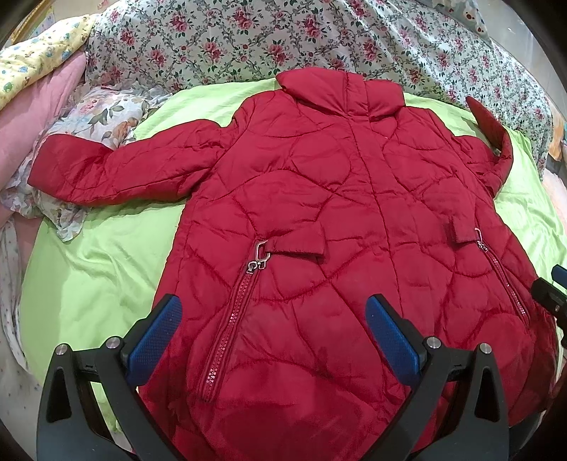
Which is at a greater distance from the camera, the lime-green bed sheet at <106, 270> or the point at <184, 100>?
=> the point at <184, 100>
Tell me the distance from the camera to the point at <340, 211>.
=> about 9.1 inches
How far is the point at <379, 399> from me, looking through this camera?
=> about 5.3 inches
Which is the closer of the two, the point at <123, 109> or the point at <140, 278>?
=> the point at <140, 278>
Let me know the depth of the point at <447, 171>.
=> about 9.9 inches
